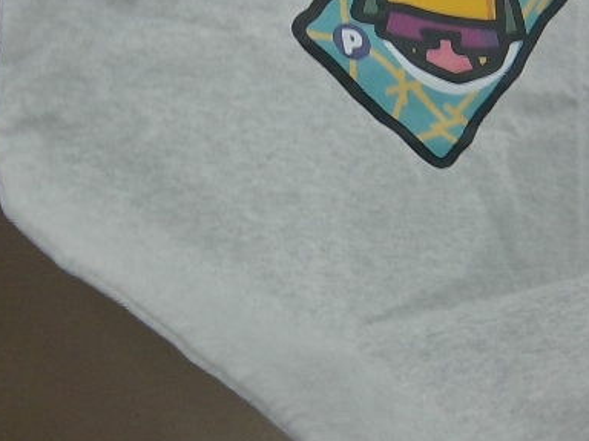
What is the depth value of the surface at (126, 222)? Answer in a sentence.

The depth of the surface at (126, 222) is 379 mm.

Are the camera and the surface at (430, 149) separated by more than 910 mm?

no

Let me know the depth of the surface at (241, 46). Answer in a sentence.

Relative to the camera, the surface at (241, 46) sits at a depth of 400 mm.

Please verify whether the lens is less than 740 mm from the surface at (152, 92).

yes

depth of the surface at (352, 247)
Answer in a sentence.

From the lens, the surface at (352, 247) is about 415 mm away.

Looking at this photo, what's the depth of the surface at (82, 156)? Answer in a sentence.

The surface at (82, 156) has a depth from the camera of 376 mm.

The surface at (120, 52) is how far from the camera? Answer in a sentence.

The camera is separated from the surface at (120, 52) by 380 mm.

